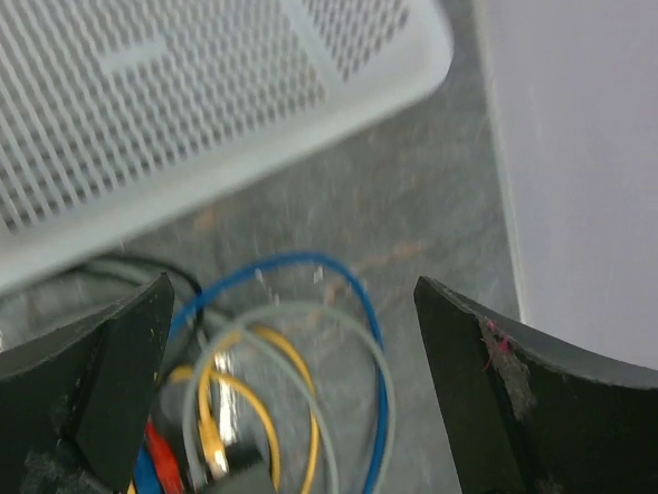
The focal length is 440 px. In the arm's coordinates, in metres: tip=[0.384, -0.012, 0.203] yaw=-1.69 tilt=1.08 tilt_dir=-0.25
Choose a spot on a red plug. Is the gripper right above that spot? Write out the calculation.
Red plug: pixel (162, 457)
Spot straight below the gripper: (233, 303)
Offset right in the image ≈ -0.045 m
Offset up in the image ≈ -0.097 m
Image right, in the arm's axes = (cos(yaw), sin(yaw)) = (cos(-1.69), sin(-1.69)) = (-0.119, -0.993)
Image up, in the arm's axes = (-sin(yaw), cos(yaw)) = (0.993, -0.119)
Move = offset right * image right + offset up * image up = -0.045 * (-0.119, -0.993) + (-0.097) * (0.993, -0.119) = (-0.091, 0.056) m
Goal = tip + move = (0.384, -0.012) + (-0.091, 0.056) = (0.293, 0.044) m
Distance to move = sqrt((-0.091)^2 + 0.056^2) = 0.107 m
Lined up (within 0.02 m)? 0.107 >= 0.02, so no
